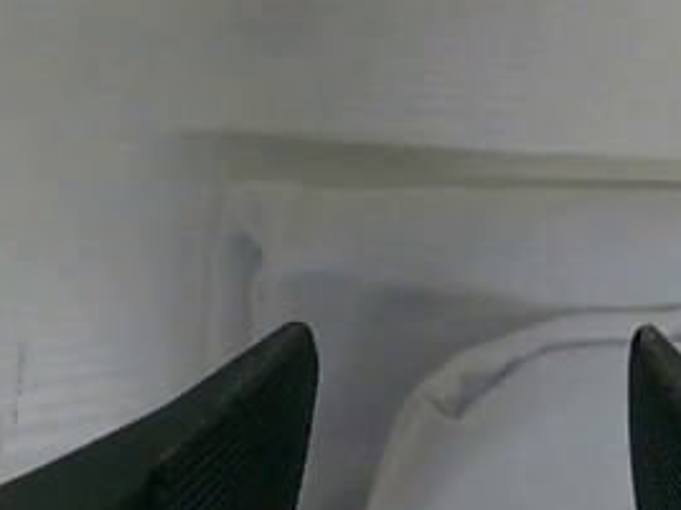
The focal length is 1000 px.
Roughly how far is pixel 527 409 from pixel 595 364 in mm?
23

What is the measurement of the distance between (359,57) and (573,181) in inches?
2.56

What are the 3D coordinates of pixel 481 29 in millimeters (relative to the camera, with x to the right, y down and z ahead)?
(33, -52, 227)

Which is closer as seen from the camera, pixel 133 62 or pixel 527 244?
pixel 133 62

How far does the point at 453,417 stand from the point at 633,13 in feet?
0.37

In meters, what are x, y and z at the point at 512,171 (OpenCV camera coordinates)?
(0.042, -0.021, 0.241)

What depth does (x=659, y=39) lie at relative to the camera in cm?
24.2

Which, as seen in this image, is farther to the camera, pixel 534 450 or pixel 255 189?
pixel 534 450

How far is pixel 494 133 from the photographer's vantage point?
237mm

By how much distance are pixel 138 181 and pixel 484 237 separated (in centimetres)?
8.2

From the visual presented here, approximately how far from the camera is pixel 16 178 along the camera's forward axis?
20.8 centimetres

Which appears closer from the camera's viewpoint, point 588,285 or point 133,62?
point 133,62

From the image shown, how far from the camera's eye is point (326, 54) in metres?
0.22

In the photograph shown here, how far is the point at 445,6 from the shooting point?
223 mm

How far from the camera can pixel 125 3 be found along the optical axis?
20.4cm

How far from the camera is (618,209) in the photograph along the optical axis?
0.25 m

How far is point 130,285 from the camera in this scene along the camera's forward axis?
22.2 cm

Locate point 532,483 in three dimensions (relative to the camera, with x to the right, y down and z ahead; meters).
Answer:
(0.053, 0.062, 0.269)

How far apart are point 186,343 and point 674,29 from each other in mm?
141

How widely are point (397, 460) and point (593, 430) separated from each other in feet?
0.18

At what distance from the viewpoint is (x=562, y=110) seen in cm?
24.0
